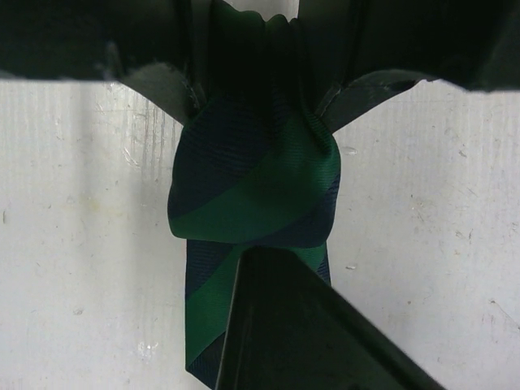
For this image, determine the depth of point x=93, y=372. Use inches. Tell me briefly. The picture puts point x=93, y=372 at a depth of 6.6 in.
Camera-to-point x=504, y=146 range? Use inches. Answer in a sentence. From the viewpoint of this photo, point x=504, y=146 is 6.4 in away.
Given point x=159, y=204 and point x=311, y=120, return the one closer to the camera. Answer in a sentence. Looking at point x=159, y=204 and point x=311, y=120, the camera sits closer to point x=311, y=120.
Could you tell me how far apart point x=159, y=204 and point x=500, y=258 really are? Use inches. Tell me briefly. The straight-line distance between point x=159, y=204 and point x=500, y=258 is 6.3 in.
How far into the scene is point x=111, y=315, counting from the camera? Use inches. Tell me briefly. The picture puts point x=111, y=315 at a depth of 6.5 in.
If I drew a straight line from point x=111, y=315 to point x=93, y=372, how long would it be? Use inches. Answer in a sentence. A string stretched from point x=111, y=315 to point x=93, y=372 would measure 1.2 in.
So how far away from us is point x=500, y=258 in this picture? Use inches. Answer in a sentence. The distance between the camera and point x=500, y=258 comes out to 6.6 in.
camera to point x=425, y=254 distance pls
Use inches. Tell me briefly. The depth of point x=425, y=254 is 6.5 in.
